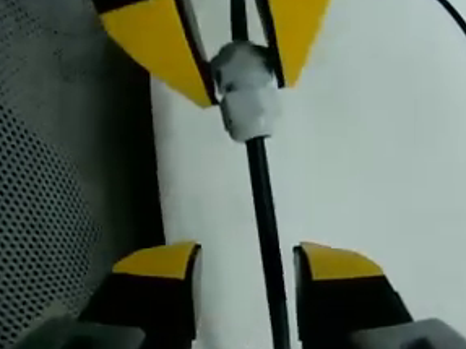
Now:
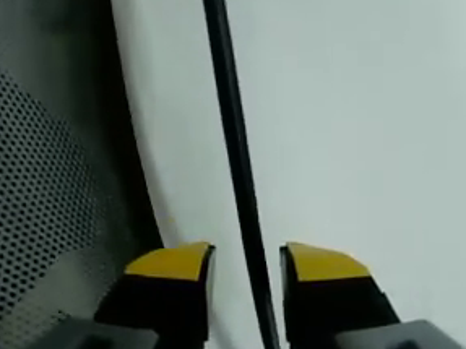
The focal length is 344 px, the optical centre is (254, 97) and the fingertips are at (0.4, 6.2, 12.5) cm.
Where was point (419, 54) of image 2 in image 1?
[425, 155]
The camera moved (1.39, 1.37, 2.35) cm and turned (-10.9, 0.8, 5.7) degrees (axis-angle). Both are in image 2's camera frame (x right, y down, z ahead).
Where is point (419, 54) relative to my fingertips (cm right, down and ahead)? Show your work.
Same point in image 1: (425, 155)
Lens distortion: too large to triangulate
Depth by eye ≈ 21.3 cm
Right of the camera ≈ 11.2 cm
Down from the camera ≈ -2.9 cm
Offset = (right, down, depth) - fingertips = (11.2, -2.9, 21.3) - (0.4, 6.2, 12.5) = (10.8, -9.1, 8.8) cm
Between the fingers? no
